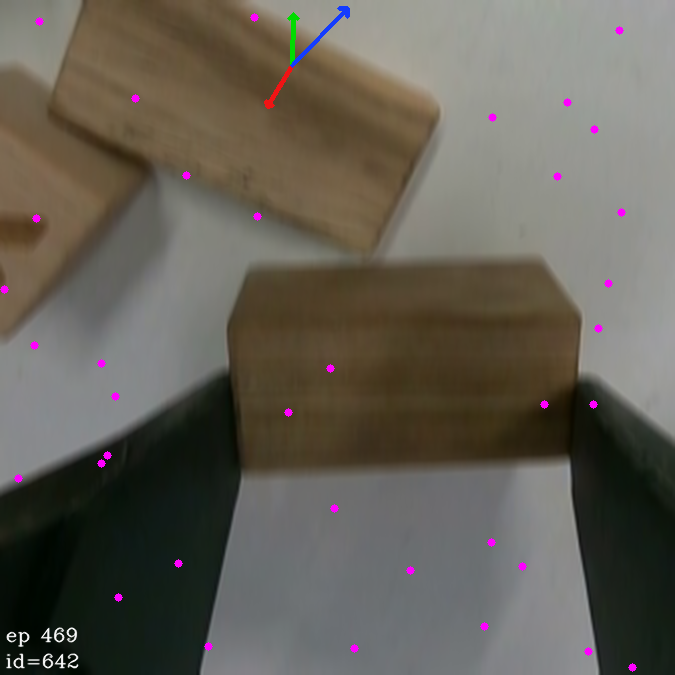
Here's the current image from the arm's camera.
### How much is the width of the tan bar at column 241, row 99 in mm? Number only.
30

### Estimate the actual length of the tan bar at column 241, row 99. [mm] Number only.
60

